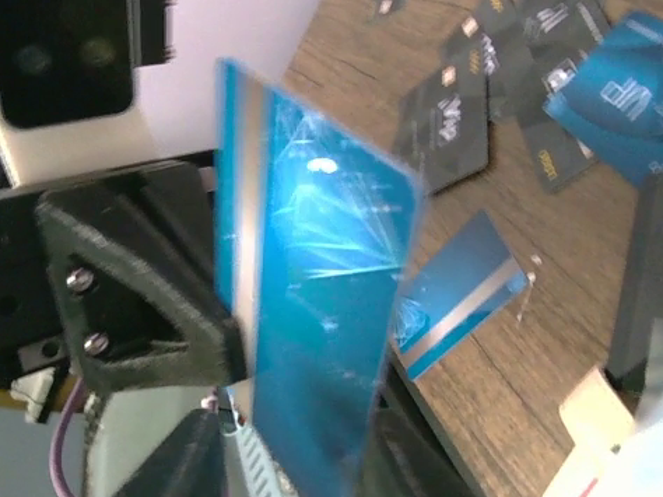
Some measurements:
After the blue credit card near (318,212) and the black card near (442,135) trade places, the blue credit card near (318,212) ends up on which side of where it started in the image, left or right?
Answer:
right
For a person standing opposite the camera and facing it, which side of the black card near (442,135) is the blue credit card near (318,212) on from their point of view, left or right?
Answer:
right
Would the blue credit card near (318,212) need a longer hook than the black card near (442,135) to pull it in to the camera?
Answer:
no
